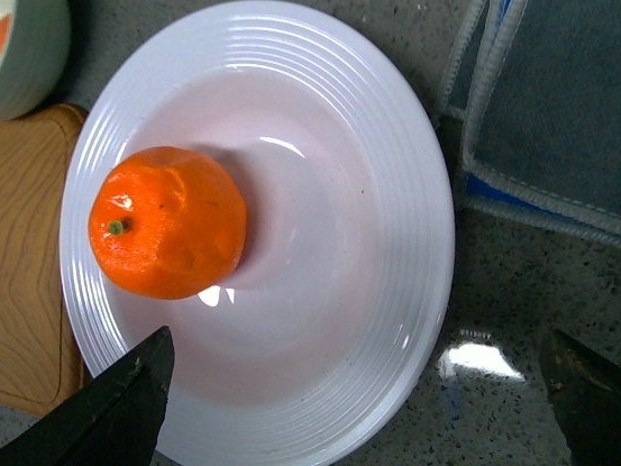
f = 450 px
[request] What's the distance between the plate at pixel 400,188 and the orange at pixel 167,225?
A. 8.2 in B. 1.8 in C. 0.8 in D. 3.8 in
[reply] D.
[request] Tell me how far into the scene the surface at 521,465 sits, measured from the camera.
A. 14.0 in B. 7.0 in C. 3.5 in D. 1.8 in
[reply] B.
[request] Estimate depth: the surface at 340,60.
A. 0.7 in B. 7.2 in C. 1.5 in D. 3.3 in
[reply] B.
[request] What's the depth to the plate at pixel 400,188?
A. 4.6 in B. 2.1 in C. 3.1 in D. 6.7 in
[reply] D.
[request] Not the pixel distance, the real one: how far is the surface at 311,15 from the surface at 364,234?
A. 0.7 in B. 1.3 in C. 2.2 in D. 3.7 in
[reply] D.
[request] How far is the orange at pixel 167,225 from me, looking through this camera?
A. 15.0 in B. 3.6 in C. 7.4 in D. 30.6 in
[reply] C.
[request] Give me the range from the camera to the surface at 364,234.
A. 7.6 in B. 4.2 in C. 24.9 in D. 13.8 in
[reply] A.
